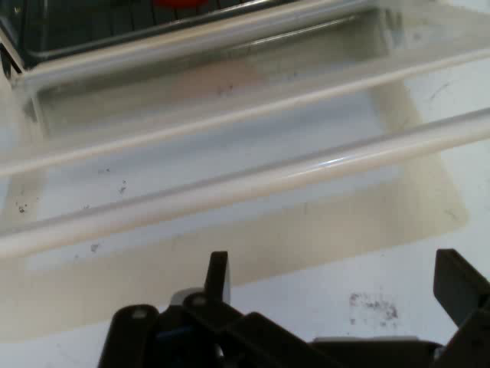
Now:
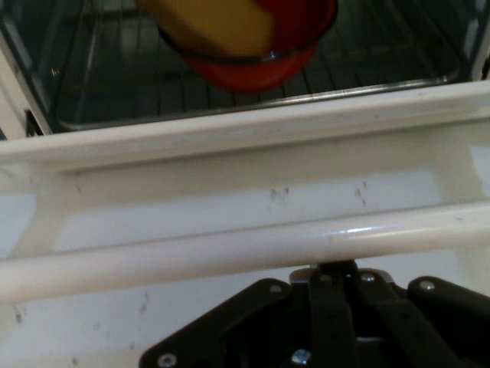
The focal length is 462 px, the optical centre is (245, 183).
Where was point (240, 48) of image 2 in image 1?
out of view
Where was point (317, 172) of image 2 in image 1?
[256, 72]
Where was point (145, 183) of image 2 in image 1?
[111, 99]
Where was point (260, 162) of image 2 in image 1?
[208, 70]
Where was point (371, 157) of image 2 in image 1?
[301, 54]
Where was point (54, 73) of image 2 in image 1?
[17, 11]
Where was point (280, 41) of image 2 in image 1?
out of view
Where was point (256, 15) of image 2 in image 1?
out of view
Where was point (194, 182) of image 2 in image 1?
[154, 93]
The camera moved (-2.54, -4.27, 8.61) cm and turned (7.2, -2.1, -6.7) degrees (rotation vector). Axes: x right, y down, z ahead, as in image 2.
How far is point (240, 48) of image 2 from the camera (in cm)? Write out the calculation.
Same point in image 1: out of view, so can't triangulate
Estimated depth ≈ 42.1 cm
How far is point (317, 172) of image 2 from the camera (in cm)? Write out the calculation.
Same point in image 1: (256, 72)
Lens distortion: small
Without the rotation = (256, 72) rotated by (-7.2, 2.1, 6.7) degrees = (282, 135)
Disparity in y = 135 − 172 = -37 px
Pixels from centre = 135 − 183 = -48 px
Depth = (focal length × move down − pixels from centre × move ahead) / disparity = (462 × (-4.27) − (-48) × 8.61) / (-37) = (-1972.74 − (-413.28)) / (-37) = -1559.46 / (-37) = 42.1 cm
